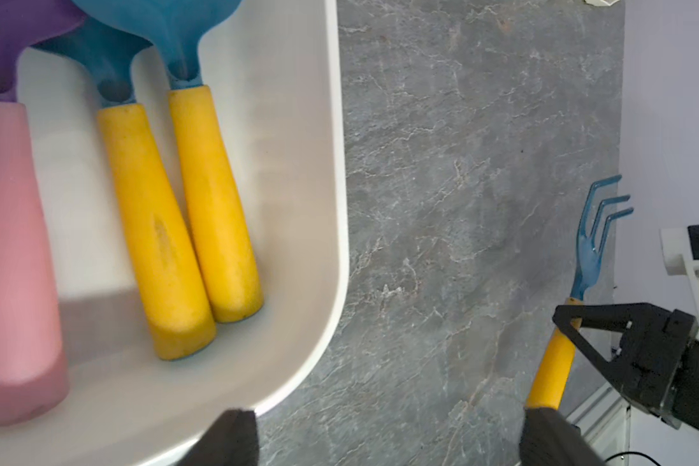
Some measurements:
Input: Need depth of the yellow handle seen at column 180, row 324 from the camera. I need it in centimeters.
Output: Roughly 17.9 centimeters.
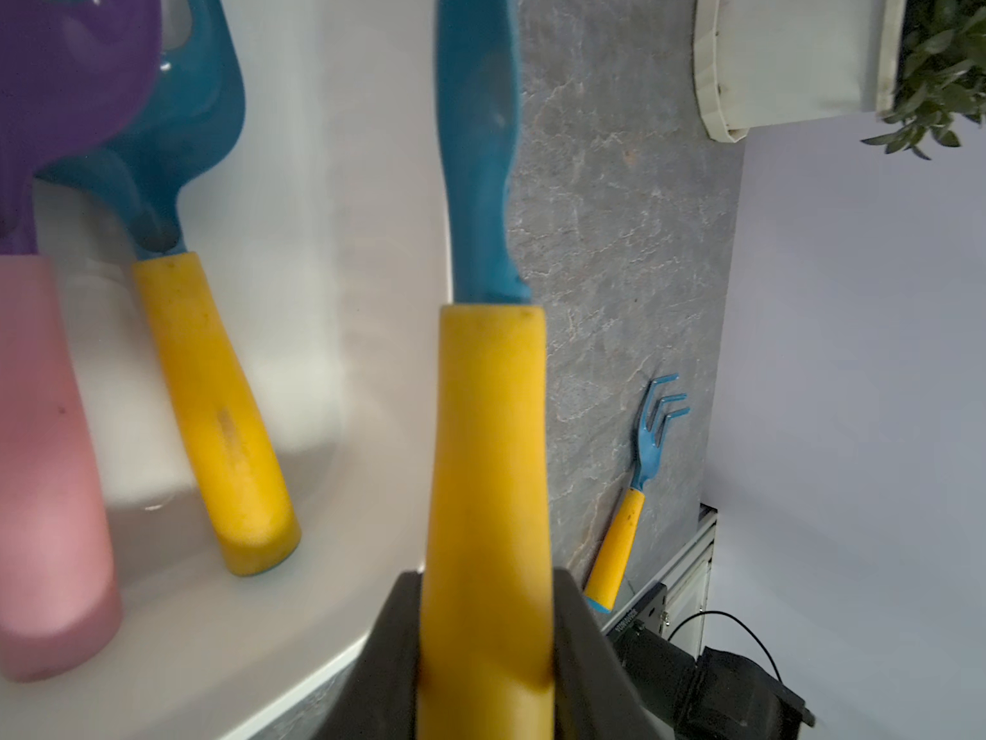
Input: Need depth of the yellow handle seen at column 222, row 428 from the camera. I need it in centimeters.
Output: Roughly 13.3 centimeters.
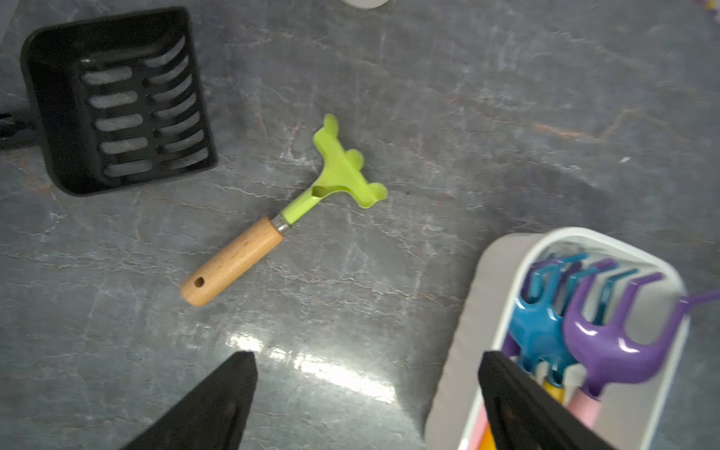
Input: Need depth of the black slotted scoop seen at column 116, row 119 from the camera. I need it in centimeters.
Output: Roughly 18.7 centimeters.
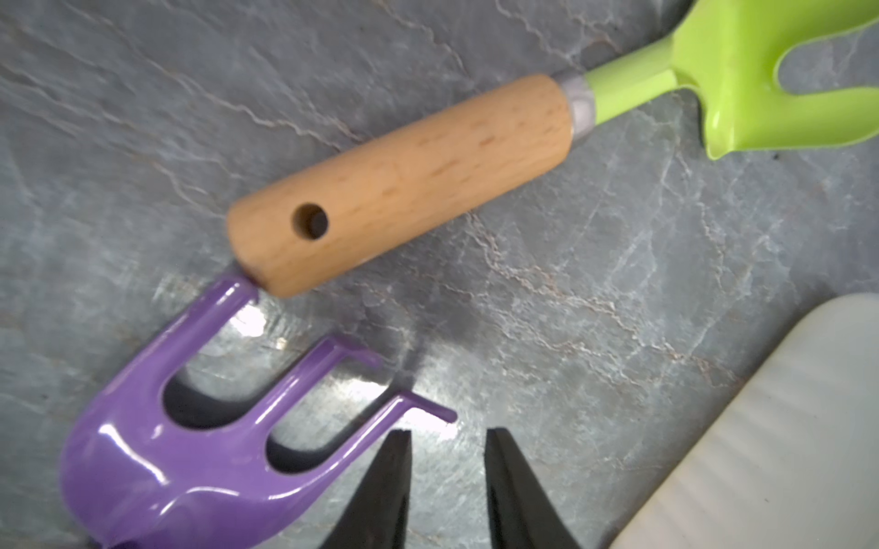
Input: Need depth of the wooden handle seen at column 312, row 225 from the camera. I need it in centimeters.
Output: Roughly 6.7 centimeters.
